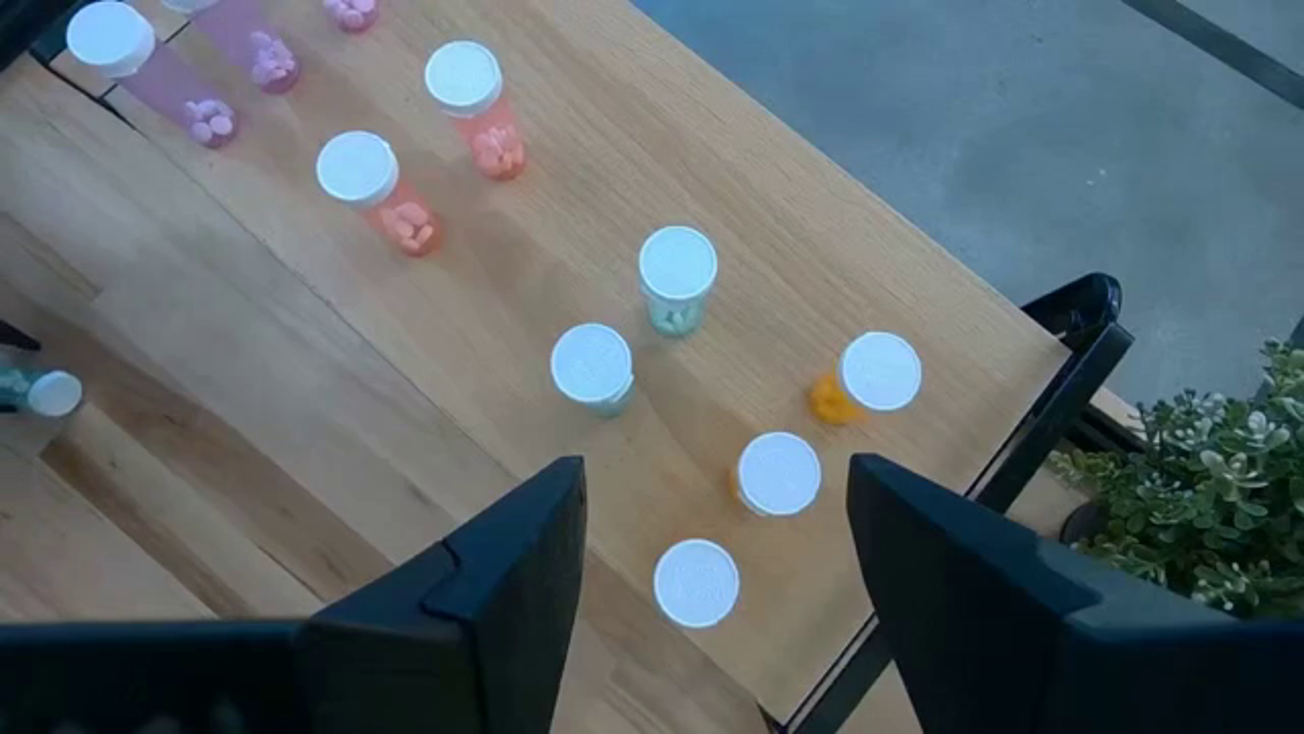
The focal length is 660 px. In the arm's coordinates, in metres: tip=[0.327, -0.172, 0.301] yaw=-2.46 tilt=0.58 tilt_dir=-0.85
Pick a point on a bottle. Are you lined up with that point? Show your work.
Bottle: pixel (115, 43)
Spot straight below the gripper: (702, 503)
Error right in the picture ≈ -0.209 m
Error up in the picture ≈ 0.159 m
Picture right, in the arm's axes = (cos(yaw), sin(yaw)) = (cos(-2.46), sin(-2.46)) = (-0.777, -0.630)
Picture up, in the arm's axes = (-sin(yaw), cos(yaw)) = (0.630, -0.777)
Move = error right · picture right + error up · picture up = -0.209 · (-0.777, -0.630) + 0.159 · (0.630, -0.777) = (0.263, 0.008) m
Goal = tip + move = (0.327, -0.172) + (0.263, 0.008) = (0.590, -0.164) m
Distance to move = √(0.263² + 0.008²) = 0.263 m
Lined up (within 0.02 m)? 0.263 ≥ 0.02, so no
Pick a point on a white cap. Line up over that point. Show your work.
White cap: pixel (695, 580)
Spot straight below the gripper: (702, 503)
Error right in the picture ≈ -0.003 m
Error up in the picture ≈ -0.024 m
Picture right, in the arm's axes = (cos(yaw), sin(yaw)) = (cos(-2.46), sin(-2.46)) = (-0.777, -0.630)
Picture up, in the arm's axes = (-sin(yaw), cos(yaw)) = (0.630, -0.777)
Move = error right · picture right + error up · picture up = -0.003 · (-0.777, -0.630) + (-0.024) · (0.630, -0.777) = (-0.013, 0.021) m
Goal = tip + move = (0.327, -0.172) + (-0.013, 0.021) = (0.314, -0.151) m
Distance to move = √((-0.013)² + 0.021²) = 0.025 m
Lined up to begin with (within 0.02 m)? 0.025 ≥ 0.02, so no
